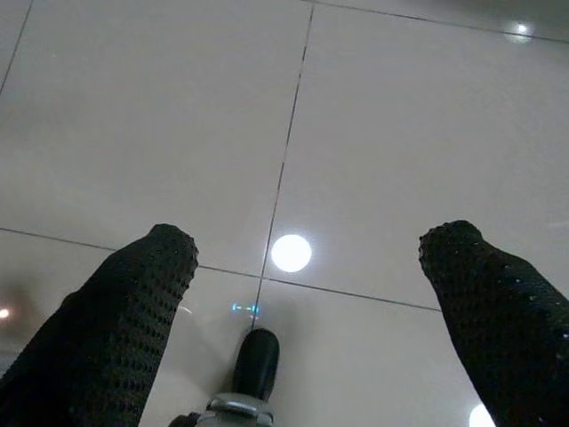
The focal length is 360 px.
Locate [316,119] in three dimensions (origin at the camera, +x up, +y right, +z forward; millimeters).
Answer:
(170, 64, 687)

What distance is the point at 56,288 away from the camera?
2.009 feet

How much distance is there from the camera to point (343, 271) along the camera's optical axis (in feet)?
2.047

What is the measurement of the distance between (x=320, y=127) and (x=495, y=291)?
637mm

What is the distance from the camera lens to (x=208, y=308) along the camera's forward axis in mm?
617

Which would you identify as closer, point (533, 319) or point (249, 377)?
point (533, 319)

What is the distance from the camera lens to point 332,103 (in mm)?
696

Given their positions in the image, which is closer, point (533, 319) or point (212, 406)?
point (533, 319)

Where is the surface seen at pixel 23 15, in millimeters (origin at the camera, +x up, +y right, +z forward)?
(401, -539, 753)

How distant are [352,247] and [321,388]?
23.7 cm

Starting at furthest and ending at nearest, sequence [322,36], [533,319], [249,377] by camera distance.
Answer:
[322,36] > [249,377] > [533,319]

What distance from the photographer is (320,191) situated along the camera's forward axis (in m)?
0.656

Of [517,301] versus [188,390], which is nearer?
[517,301]

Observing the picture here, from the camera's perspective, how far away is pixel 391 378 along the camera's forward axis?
1.922 ft

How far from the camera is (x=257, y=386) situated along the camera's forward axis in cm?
52.9

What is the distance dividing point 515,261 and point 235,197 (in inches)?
23.53

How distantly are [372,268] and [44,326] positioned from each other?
59.5 centimetres

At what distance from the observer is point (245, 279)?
62.5 centimetres

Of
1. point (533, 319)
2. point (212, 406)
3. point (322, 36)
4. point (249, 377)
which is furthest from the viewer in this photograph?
point (322, 36)

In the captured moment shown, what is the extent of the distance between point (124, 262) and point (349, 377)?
592 millimetres

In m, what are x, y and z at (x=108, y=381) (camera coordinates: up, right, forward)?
(-0.029, -0.029, 0.060)

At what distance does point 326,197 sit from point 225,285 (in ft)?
0.776

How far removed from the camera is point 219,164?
666mm
